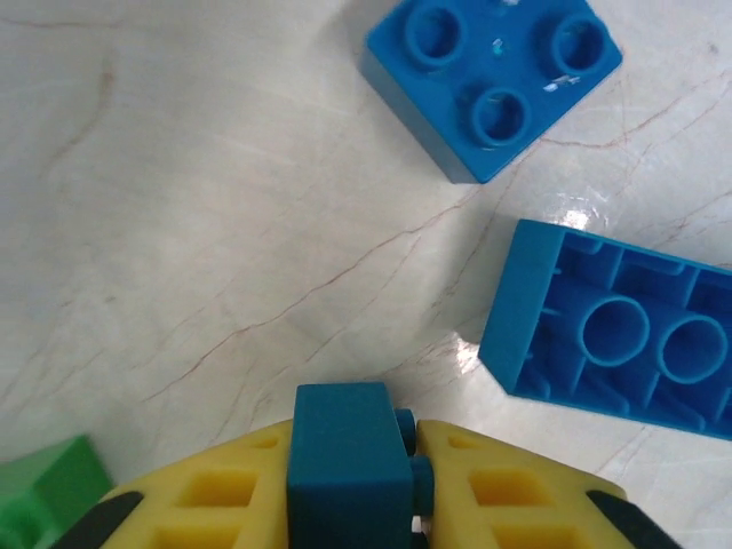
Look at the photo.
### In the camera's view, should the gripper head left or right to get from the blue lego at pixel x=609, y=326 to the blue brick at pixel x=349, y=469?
Left.

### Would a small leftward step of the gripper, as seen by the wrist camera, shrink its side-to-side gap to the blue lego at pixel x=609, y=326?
No.

